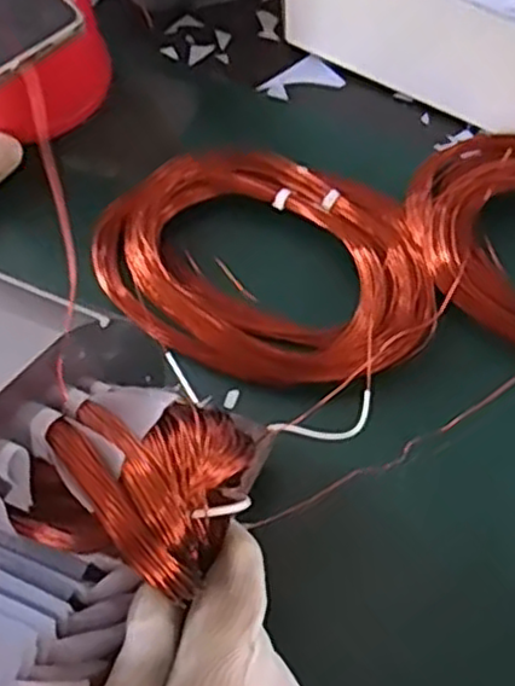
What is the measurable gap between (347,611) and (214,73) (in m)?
0.347

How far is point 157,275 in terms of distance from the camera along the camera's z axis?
43.4cm

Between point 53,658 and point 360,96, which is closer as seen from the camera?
point 53,658

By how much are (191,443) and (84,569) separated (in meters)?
0.097

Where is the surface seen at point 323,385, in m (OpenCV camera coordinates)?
(0.034, 0.023, 0.397)

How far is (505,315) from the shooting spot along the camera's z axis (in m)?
0.409

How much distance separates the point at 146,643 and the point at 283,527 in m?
0.129

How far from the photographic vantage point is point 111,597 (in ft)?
0.925

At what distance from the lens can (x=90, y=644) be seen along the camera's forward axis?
0.884 feet

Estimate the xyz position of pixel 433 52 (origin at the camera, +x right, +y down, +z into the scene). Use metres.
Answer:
(0.101, -0.162, 0.460)

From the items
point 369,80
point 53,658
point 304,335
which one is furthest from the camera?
point 369,80

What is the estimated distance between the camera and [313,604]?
366 mm

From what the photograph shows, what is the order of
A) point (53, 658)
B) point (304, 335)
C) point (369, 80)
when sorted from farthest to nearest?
point (369, 80) → point (304, 335) → point (53, 658)

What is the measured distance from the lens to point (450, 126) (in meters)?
0.496

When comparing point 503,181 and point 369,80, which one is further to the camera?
point 369,80

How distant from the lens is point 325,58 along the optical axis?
1.701 ft

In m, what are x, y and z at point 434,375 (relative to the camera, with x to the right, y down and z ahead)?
(0.091, 0.017, 0.394)

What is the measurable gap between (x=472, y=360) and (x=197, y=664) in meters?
0.223

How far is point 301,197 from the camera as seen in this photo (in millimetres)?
447

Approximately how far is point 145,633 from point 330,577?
5.25 inches

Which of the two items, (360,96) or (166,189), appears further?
(360,96)

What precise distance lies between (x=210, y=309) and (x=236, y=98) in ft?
0.524

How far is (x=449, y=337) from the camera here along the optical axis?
40.0 centimetres
